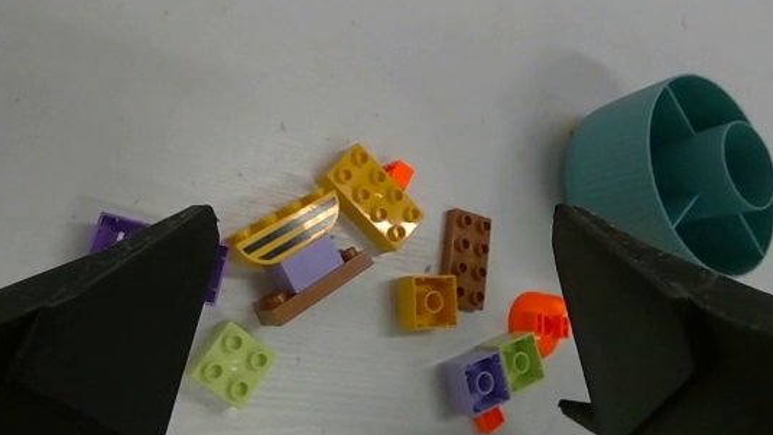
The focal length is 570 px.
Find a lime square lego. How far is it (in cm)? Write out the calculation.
Location: (236, 363)
Opposite edges: (209, 348), (259, 382)
Span in the image = √((259 − 209)² + (382 − 348)²) = 60 px
Actual span ≈ 3.1 cm
Distance from the camera = focal length × actual span ÷ span in the image = 570 × 3.1 ÷ 60 = 29.4 cm
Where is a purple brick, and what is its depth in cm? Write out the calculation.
Location: (477, 382)
Opposite edges: (469, 352), (484, 411)
Span in the image = √((484 − 469)² + (411 − 352)²) = 61 px
Actual span ≈ 3.6 cm
Distance from the camera = focal length × actual span ÷ span in the image = 570 × 3.6 ÷ 61 = 33.6 cm
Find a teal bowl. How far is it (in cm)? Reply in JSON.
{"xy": [669, 161], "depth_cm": 40.1}
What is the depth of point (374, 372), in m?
0.338
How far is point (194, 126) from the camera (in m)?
0.318
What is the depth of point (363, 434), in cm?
32.5
